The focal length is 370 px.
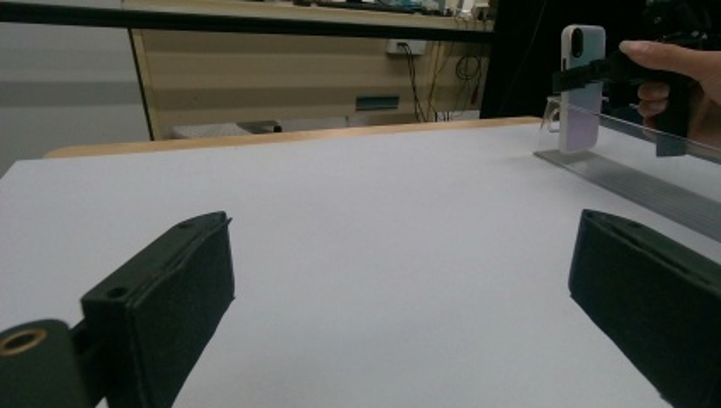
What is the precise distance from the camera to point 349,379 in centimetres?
17.4

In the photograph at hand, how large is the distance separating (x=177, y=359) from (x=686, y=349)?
0.306ft

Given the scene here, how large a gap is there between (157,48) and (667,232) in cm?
141.9

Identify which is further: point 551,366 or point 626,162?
point 626,162

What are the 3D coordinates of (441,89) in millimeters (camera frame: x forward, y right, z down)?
(1740, 377, -543)

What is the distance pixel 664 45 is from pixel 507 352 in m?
0.327

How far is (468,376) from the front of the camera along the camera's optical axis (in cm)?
18.0

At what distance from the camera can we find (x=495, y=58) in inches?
57.84

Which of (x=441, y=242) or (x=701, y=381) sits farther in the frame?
(x=441, y=242)

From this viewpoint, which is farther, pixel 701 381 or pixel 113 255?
pixel 113 255

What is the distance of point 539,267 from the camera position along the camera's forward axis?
0.865ft

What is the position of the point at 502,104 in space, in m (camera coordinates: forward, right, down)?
(1.532, 0.587, -0.415)

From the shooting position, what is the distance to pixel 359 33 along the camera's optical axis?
115.1 cm

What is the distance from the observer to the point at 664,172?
35.2 centimetres

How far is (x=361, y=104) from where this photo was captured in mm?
1624

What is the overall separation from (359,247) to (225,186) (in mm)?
149

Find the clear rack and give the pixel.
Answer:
[628, 182]

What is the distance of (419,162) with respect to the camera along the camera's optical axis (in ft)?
1.404
